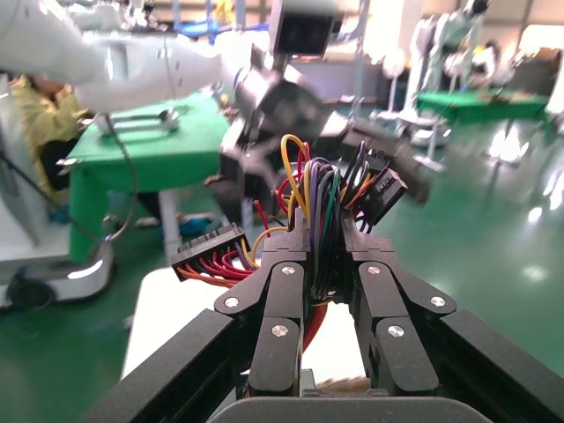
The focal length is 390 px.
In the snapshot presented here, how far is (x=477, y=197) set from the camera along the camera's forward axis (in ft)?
9.643

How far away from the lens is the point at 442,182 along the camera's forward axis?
320.5 centimetres

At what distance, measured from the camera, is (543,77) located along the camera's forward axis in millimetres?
4733

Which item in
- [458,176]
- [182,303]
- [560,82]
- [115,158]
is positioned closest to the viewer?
[182,303]

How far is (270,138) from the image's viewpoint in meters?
0.319

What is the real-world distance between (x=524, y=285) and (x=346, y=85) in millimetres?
3859

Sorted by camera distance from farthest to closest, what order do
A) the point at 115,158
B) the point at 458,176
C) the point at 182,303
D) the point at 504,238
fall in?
the point at 458,176
the point at 504,238
the point at 115,158
the point at 182,303

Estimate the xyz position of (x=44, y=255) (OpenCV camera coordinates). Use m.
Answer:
(-1.096, 0.202, 1.813)

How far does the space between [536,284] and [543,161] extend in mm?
2306

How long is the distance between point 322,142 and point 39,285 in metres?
1.975

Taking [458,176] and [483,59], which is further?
[483,59]

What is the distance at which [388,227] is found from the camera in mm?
2523

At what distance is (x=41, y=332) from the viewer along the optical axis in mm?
1804

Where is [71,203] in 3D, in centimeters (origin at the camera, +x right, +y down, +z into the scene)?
(-71.7, -2.8, 134.2)

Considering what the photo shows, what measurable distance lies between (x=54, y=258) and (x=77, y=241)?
0.581 m

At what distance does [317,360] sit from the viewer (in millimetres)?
787

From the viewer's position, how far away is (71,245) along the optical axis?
1374 mm

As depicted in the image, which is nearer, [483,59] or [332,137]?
[332,137]

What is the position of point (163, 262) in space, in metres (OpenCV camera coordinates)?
(-0.704, 0.303, 2.323)

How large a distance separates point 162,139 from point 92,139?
0.280 m

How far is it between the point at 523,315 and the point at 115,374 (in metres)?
1.850

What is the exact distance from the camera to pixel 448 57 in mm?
4003
